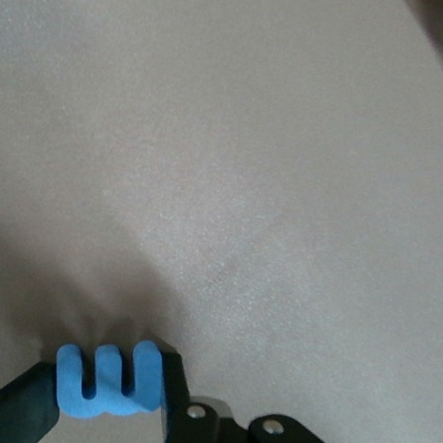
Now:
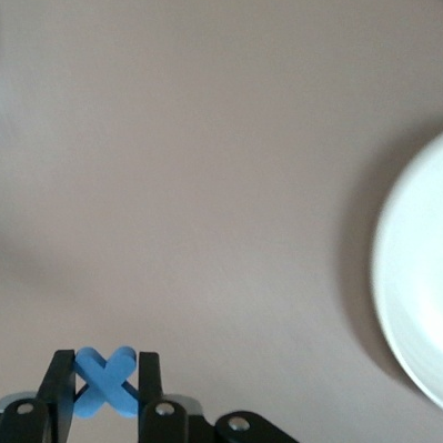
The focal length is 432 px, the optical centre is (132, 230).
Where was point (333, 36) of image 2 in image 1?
out of view
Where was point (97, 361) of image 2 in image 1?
moved
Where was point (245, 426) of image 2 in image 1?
on the gripper
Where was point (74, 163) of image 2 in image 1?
out of view
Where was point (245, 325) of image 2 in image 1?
out of view
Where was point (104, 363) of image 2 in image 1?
moved
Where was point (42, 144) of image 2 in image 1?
out of view
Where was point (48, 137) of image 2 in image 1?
out of view
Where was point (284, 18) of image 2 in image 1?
out of view
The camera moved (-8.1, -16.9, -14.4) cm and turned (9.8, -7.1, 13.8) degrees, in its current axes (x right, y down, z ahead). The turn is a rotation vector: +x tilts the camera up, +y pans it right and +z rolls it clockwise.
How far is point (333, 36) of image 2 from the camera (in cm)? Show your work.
In image 1: out of view, so can't triangulate
Depth by eye ≈ 28.3 cm
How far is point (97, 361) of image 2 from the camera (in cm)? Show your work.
In image 1: it moved, so can't triangulate
Depth by eye ≈ 14.5 cm
